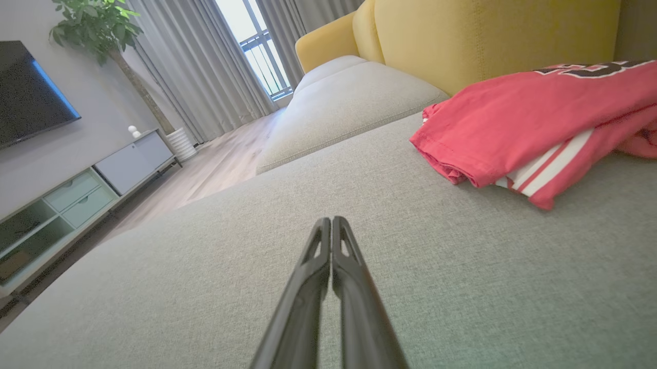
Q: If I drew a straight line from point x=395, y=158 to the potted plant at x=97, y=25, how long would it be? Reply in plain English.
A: It's about 140.7 inches.
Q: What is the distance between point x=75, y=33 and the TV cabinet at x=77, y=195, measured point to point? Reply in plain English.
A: Roughly 71.7 inches in a straight line.
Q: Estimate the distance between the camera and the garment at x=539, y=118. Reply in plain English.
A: That's 8.2 inches.
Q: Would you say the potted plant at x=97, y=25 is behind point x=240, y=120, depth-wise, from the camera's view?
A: no
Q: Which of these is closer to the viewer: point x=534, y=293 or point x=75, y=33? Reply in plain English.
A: Going with point x=534, y=293.
